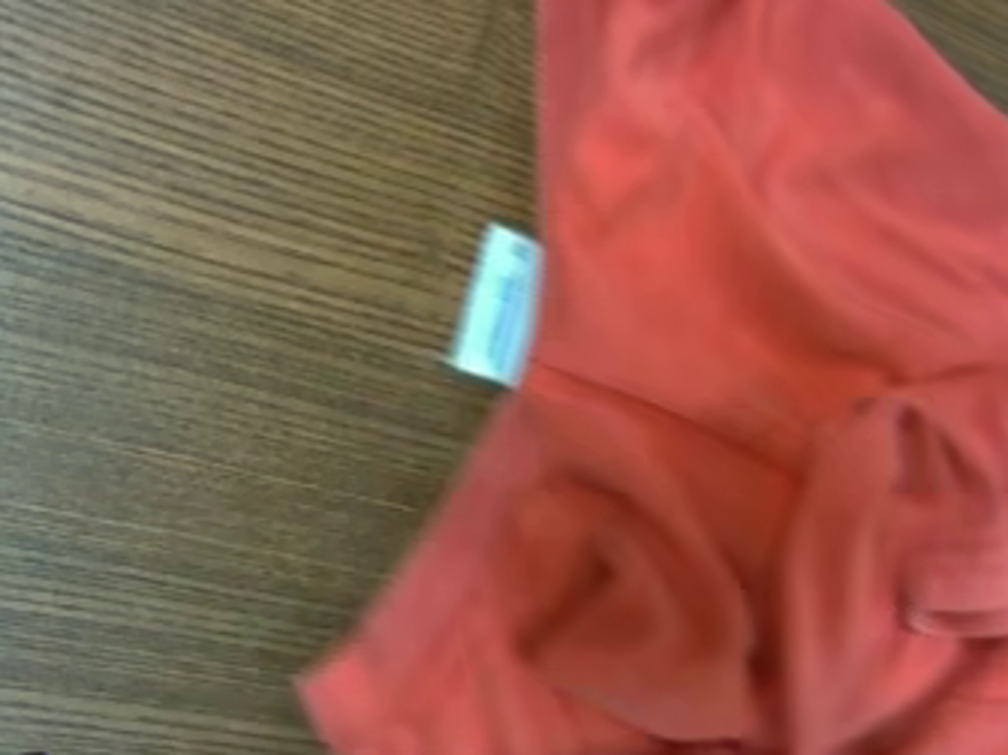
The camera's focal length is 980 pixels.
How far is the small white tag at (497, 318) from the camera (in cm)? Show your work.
True span ≈ 3.4 cm
Edges: (484, 378), (517, 231)
Span in pixels = √((517 - 484)² + (378 - 231)²) = 151 px
Distance from the camera = focal length · true span / span in pixels = 980 · 3.4 / 151 = 22.1 cm
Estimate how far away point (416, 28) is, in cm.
21.0
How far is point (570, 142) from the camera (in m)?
0.221
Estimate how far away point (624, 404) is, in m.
0.219
